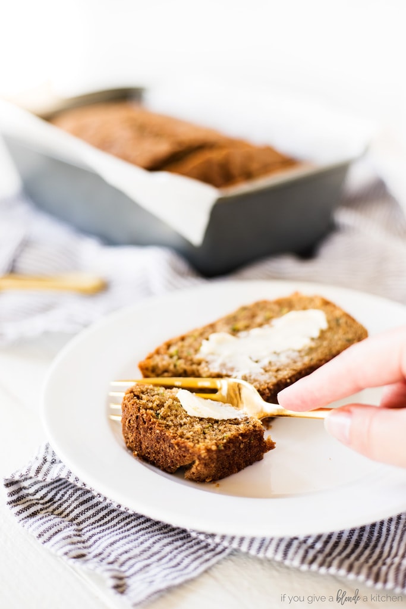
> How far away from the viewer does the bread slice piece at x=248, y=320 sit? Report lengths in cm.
Approximately 47.1 cm.
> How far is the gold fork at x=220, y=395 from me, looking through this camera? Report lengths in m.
The gold fork at x=220, y=395 sits about 0.411 m away.
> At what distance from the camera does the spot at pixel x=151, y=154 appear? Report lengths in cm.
Looks like 57.1 cm.
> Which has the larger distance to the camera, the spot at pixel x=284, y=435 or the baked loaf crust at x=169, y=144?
The baked loaf crust at x=169, y=144 sits farther back.
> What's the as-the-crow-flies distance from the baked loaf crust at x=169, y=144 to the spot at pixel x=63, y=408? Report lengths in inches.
Estimated: 8.9 in.
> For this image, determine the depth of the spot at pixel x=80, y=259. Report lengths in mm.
About 592 mm from the camera.
